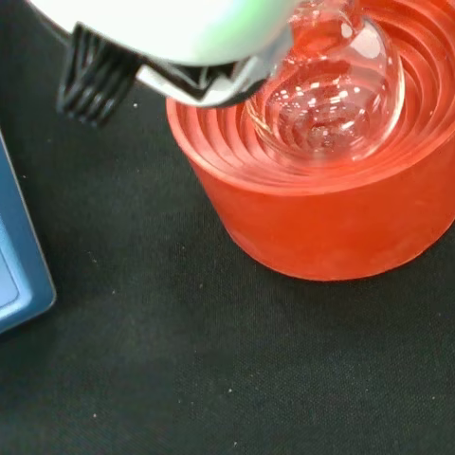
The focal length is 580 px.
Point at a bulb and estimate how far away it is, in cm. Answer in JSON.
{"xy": [330, 104], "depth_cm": 17.0}
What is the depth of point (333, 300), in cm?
18.7
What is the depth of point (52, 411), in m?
0.184
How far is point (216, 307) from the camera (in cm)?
19.3
